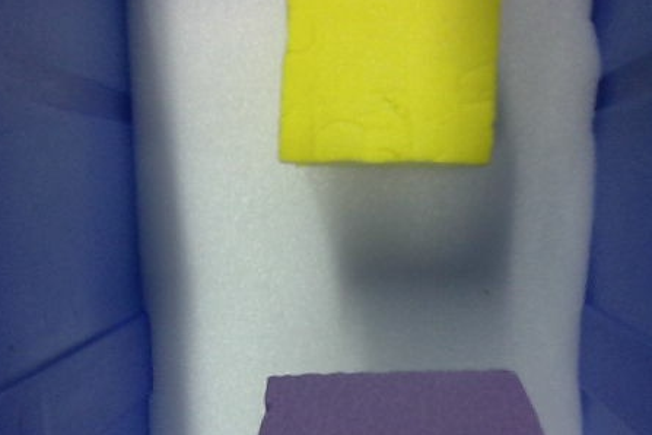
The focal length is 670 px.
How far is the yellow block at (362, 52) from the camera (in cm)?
17.9
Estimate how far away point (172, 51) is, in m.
0.240
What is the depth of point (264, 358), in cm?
25.6
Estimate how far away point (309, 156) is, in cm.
18.4
